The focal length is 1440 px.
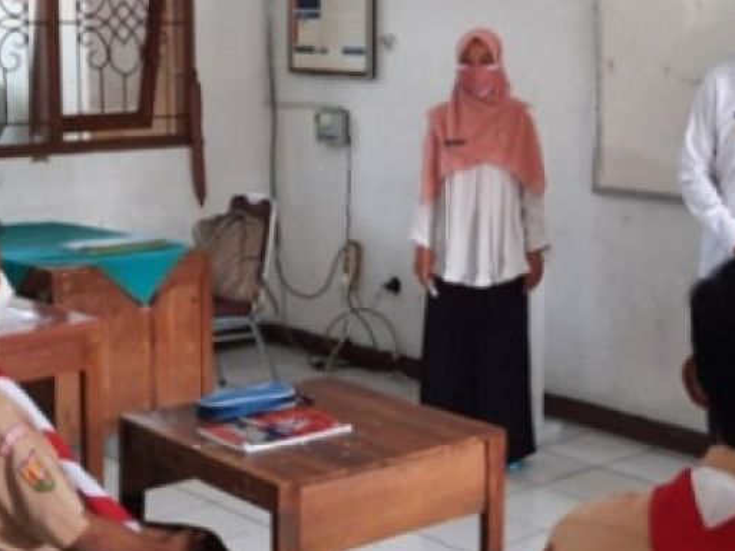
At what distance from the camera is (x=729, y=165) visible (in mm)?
3943

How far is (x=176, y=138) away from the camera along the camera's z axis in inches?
245

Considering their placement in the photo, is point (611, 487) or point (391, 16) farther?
point (391, 16)

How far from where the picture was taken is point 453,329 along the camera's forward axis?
465 centimetres

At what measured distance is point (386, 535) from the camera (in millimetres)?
2504

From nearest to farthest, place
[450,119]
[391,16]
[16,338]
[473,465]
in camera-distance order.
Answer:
[473,465] < [16,338] < [450,119] < [391,16]

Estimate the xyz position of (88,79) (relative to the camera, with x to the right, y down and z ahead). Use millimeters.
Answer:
(-1163, -817, 5997)

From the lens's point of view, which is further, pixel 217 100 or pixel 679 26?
pixel 217 100

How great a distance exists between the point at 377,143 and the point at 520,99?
94cm

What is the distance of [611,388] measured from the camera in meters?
5.11

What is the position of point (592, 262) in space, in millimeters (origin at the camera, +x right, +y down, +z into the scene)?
(796, -46, 5095)

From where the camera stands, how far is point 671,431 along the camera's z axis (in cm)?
490

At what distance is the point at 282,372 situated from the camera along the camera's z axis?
6.13 m

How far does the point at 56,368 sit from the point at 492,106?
1675mm

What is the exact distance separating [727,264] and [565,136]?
12.6 ft

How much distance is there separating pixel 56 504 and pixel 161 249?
9.75ft

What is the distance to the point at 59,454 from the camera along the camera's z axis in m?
2.25

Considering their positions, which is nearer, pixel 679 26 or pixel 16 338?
pixel 16 338

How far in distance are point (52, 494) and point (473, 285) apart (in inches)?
101

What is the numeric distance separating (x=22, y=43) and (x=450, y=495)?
3785 millimetres

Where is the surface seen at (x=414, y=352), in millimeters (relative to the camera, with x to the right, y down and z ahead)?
(195, 319, 5948)

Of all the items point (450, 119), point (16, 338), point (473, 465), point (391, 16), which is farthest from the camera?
point (391, 16)

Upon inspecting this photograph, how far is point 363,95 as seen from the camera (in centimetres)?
599
